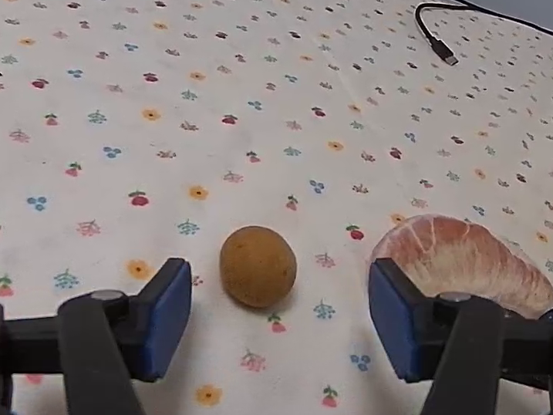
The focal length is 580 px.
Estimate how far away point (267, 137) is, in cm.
26.3
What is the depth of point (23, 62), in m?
0.244
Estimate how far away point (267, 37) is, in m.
0.348
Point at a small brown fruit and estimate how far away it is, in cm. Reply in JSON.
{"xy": [258, 266], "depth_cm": 17.4}
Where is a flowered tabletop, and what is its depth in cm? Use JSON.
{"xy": [19, 83], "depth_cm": 23.2}
